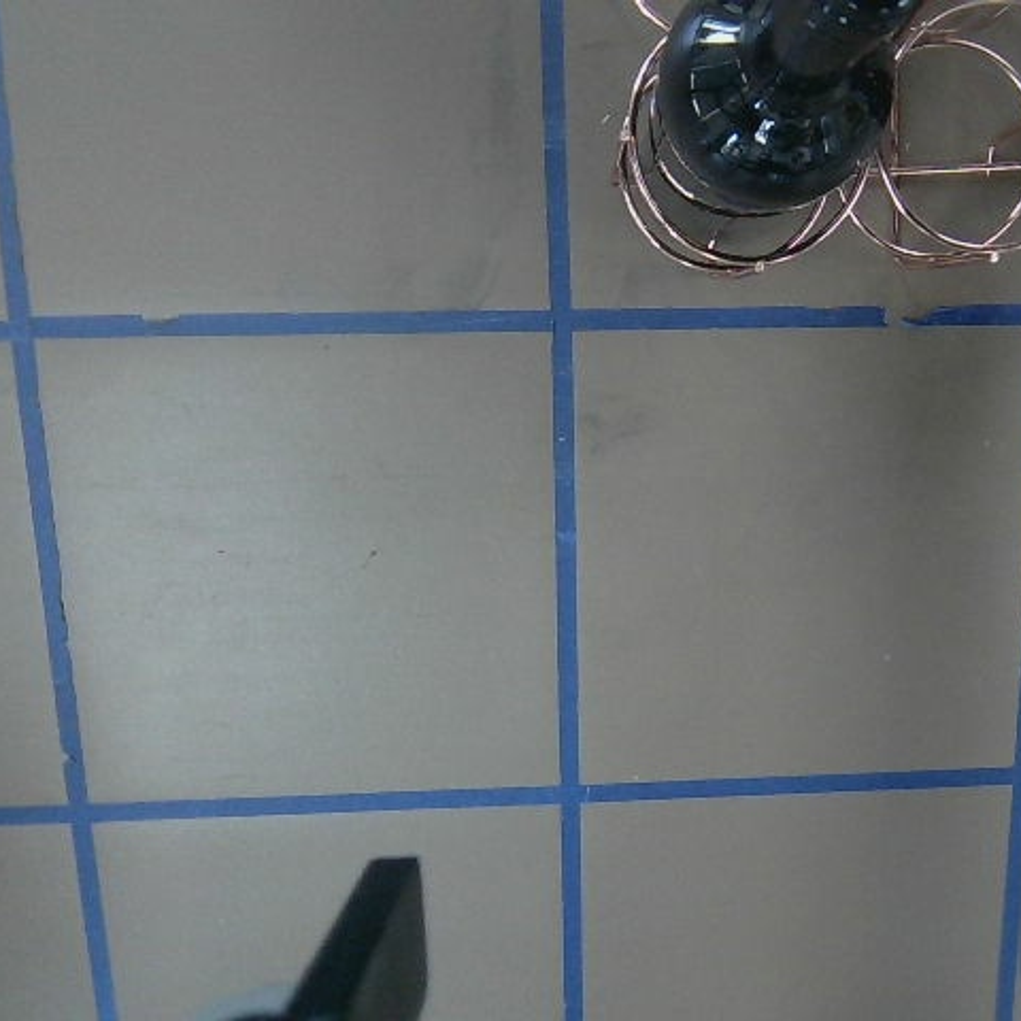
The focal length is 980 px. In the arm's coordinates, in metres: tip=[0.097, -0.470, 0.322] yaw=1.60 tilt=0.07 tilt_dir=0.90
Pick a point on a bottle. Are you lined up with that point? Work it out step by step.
Bottle: pixel (773, 86)
Where the gripper would land: (632, 539)
Error right in the image: about 0.033 m
Error up in the image: about 0.156 m
Image right, in the arm's axes = (cos(yaw), sin(yaw)) = (cos(1.60), sin(1.60)) = (-0.029, 1.000)
Image up, in the arm's axes = (-sin(yaw), cos(yaw)) = (-1.000, -0.029)
Move = error right * image right + error up * image up = 0.033 * (-0.029, 1.000) + 0.156 * (-1.000, -0.029) = (-0.157, 0.028) m
New position = tip + move = (0.097, -0.470) + (-0.157, 0.028) = (-0.060, -0.442) m
Distance to move = sqrt((-0.157)^2 + 0.028^2) = 0.159 m
Lined up (within 0.02 m)? 0.159 >= 0.02, so no
